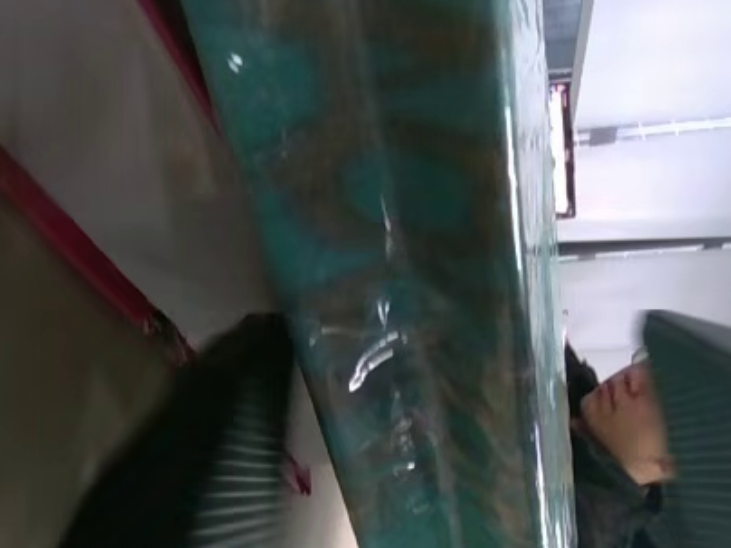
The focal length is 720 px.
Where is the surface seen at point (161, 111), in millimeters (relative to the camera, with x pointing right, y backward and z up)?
(-22, -81, 18)

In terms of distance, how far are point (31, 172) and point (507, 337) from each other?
0.057 metres

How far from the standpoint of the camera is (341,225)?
0.077 metres

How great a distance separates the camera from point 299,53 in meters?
0.070

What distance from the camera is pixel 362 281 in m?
0.080

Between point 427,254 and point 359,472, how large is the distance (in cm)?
3.2

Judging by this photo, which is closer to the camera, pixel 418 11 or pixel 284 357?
pixel 418 11

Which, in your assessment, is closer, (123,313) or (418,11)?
(418,11)

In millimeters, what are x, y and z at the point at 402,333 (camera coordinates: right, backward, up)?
(4, -84, -7)

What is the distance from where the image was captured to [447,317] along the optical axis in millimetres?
82

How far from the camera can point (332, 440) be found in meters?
0.090

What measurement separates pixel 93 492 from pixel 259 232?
0.033 meters

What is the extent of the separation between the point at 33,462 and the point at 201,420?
0.020 metres

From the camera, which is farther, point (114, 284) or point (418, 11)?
point (114, 284)

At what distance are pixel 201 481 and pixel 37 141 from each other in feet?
0.133

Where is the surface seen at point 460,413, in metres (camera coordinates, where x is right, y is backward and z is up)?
(0.012, -0.088, -0.017)

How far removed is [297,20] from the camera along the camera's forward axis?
68mm

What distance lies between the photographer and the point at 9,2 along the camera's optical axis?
72 millimetres

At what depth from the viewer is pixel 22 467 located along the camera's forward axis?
0.080m

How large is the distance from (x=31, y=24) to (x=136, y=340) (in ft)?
0.125

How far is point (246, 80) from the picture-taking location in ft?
0.233
